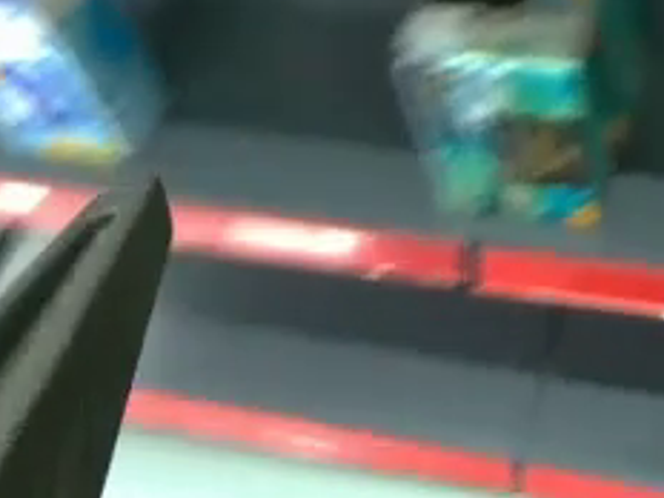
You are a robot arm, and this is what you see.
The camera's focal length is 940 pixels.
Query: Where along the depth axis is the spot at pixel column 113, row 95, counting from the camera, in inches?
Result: I'd say 35.9 in.
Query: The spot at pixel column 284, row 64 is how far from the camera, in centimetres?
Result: The spot at pixel column 284, row 64 sits about 97.7 cm away.
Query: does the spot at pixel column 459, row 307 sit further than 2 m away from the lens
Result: No.
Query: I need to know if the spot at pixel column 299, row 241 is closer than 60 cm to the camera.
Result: No.
